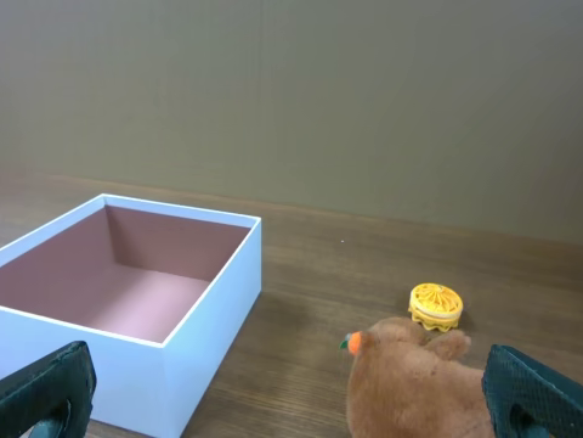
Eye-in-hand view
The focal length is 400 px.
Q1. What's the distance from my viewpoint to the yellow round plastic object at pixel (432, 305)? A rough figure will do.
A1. 39 cm

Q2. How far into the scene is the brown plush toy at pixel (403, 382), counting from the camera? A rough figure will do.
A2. 24 cm

